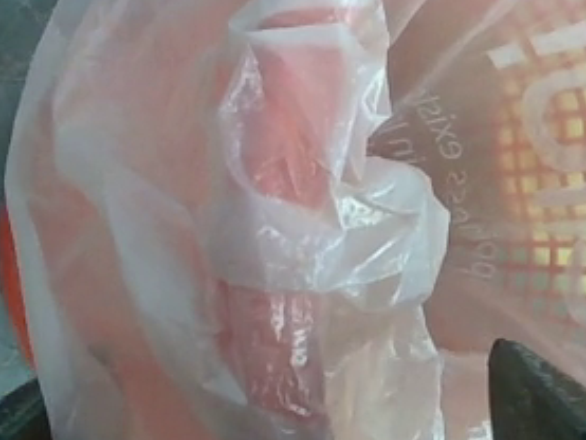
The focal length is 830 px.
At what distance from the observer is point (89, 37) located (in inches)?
5.63

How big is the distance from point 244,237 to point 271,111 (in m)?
0.015

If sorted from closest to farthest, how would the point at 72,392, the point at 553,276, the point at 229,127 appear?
the point at 229,127
the point at 72,392
the point at 553,276

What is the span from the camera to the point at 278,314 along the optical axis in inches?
3.79

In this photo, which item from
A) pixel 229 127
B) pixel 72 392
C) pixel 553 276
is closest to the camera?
pixel 229 127

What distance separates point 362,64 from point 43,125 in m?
0.060

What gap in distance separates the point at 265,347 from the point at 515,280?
0.835ft

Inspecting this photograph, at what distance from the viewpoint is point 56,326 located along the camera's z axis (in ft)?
0.399

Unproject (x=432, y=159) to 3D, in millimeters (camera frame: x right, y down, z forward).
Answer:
(57, -24, 338)

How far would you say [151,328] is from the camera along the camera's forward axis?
0.332 ft

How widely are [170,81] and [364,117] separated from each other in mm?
30

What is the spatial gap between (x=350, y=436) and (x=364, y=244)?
0.026 metres

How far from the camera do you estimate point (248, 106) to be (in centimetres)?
9.6

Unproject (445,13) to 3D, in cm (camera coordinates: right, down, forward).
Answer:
(4.9, -6.6, 26.7)

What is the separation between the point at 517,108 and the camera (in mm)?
310

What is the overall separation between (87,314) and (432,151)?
0.783 ft

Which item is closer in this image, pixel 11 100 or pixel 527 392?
pixel 527 392

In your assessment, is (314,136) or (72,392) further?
(72,392)

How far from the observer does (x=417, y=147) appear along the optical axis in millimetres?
337

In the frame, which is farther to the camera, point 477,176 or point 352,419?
point 477,176

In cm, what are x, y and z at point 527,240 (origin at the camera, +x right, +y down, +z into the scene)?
(9.4, 0.8, 32.9)

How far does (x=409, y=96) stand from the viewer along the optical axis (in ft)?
1.026

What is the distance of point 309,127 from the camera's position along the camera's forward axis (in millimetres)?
98
